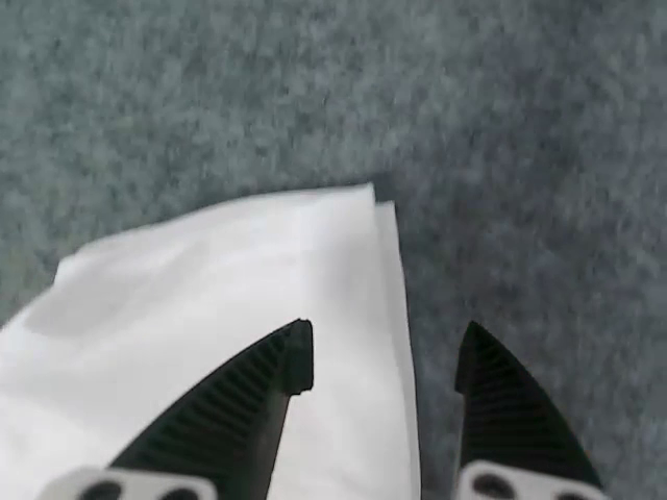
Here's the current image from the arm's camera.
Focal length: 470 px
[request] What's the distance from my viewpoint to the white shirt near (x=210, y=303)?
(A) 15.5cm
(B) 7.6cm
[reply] A
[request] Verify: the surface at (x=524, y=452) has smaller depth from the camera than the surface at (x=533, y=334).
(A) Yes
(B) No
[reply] A
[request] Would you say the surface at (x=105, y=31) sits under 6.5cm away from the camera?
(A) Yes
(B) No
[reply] B
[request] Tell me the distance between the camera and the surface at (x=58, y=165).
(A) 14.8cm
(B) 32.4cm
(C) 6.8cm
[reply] A
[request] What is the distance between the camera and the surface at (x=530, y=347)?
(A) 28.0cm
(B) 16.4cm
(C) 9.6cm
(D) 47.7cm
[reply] B
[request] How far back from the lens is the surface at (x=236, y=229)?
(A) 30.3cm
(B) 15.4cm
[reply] B
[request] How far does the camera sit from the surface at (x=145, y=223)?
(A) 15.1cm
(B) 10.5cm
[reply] A
